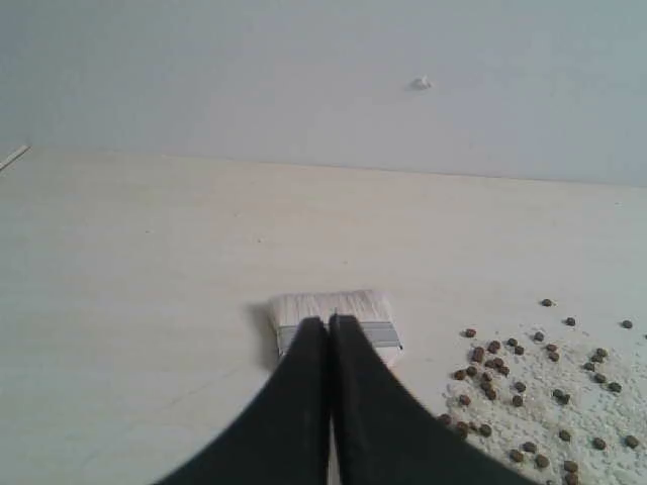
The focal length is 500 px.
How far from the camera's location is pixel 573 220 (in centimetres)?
61.1

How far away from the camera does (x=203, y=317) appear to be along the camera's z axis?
0.414 metres

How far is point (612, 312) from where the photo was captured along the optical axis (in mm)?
458

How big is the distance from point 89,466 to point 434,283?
1.036 feet

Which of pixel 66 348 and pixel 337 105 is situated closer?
pixel 66 348

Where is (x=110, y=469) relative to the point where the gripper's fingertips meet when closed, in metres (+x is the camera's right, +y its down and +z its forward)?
(-0.126, 0.114, 0.175)

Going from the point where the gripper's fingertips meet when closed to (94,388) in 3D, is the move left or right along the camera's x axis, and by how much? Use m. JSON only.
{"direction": "left", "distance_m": 0.158}

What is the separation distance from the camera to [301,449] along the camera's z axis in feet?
0.217

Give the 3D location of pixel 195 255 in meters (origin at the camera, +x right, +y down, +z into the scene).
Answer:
(-0.125, 0.034, 0.491)

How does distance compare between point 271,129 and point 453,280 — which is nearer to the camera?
point 453,280

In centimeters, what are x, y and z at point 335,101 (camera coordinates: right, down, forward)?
(1.7, -15.4, 64.8)

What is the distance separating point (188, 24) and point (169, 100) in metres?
0.102

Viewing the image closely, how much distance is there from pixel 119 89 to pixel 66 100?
0.073m

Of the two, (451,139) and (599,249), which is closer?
(599,249)

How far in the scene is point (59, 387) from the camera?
0.344 m

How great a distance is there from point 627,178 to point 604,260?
0.792ft

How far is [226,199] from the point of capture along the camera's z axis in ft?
1.958

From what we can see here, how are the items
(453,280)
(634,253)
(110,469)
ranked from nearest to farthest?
(110,469)
(453,280)
(634,253)

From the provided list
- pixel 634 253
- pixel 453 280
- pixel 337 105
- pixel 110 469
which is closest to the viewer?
pixel 110 469

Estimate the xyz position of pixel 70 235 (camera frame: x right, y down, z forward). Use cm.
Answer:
(-25.2, 1.6, 50.2)

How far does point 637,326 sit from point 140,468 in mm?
414

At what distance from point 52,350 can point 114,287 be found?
0.259 feet

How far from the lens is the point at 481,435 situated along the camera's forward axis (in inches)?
12.97

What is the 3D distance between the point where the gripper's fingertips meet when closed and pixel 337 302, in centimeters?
32.4

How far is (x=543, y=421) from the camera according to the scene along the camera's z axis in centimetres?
34.5

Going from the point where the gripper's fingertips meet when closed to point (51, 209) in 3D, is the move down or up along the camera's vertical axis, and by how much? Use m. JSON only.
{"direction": "up", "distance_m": 0.043}

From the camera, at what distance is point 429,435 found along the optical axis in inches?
2.71
